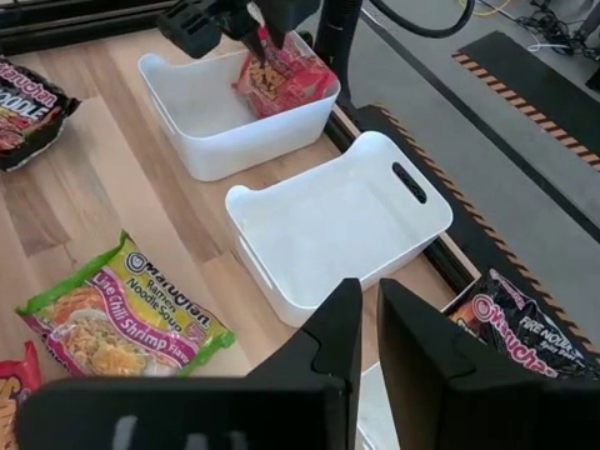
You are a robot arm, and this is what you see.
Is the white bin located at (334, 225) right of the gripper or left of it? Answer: I'd say left.
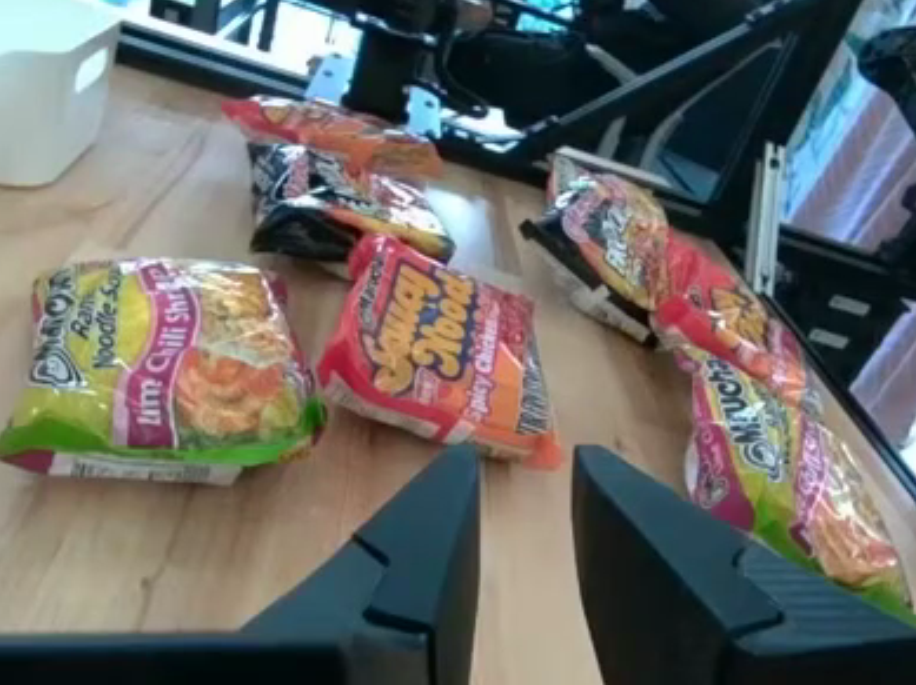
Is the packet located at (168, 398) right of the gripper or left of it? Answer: I'd say left.
